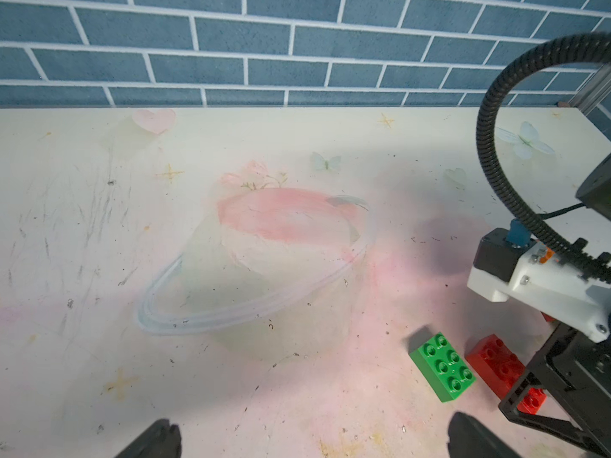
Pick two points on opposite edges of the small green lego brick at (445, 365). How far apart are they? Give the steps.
True size ≈ 3.5 cm
Edges: (426, 380), (459, 356)
Apparent size = √((459 - 426)² + (380 - 356)²) = 41 px
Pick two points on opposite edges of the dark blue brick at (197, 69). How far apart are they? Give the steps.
True size ≈ 11.3 cm
Edges: (153, 68), (242, 71)
Apparent size = √((242 - 153)² + (71 - 68)²) = 89 px
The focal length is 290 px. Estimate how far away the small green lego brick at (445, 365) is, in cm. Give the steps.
Depth = focal length · true size / apparent size = 290 · 3.5 / 41 = 24.8 cm
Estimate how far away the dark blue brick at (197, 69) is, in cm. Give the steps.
Depth = focal length · true size / apparent size = 290 · 11.3 / 89 = 36.8 cm
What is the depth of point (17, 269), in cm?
25.3
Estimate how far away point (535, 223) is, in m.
0.17
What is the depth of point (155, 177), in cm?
32.2
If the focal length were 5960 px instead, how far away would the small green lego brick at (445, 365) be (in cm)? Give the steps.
Depth = focal length · true size / apparent size = 5960 · 3.5 / 41 = 508.8 cm
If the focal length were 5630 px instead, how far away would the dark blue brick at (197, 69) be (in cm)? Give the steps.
Depth = focal length · true size / apparent size = 5630 · 11.3 / 89 = 714.8 cm
